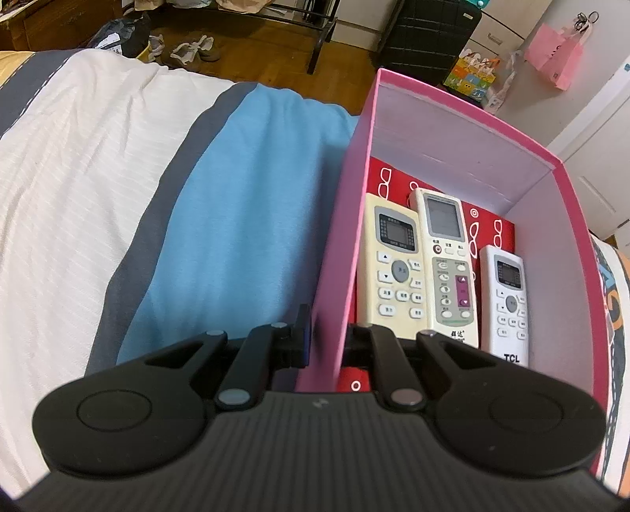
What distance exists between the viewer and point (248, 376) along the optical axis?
0.068m

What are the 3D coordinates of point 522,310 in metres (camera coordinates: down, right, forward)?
(0.063, 0.196, 0.230)

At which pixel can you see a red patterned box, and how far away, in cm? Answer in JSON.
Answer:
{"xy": [486, 225], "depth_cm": 27.2}

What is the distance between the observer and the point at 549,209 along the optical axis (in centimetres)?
23.0

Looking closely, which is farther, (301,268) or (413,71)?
(413,71)

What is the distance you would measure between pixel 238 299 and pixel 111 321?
10.0 cm

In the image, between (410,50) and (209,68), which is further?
(410,50)

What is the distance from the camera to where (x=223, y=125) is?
277mm

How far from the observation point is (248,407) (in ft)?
0.189

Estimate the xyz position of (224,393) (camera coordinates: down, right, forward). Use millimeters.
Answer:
(35, -22, 61)

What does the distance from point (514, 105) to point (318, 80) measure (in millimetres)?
1069

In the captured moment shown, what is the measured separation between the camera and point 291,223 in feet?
0.802

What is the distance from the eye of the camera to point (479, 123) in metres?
0.221

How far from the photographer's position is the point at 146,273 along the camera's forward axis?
7.69 inches

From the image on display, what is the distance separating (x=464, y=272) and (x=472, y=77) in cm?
155.3

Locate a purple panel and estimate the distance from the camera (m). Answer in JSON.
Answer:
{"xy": [463, 291], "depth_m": 0.212}

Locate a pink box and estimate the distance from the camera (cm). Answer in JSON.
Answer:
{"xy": [465, 114], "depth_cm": 21.8}

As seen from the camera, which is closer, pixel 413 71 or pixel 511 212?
pixel 511 212

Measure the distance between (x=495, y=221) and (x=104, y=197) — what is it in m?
0.385

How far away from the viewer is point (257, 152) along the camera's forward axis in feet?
0.894
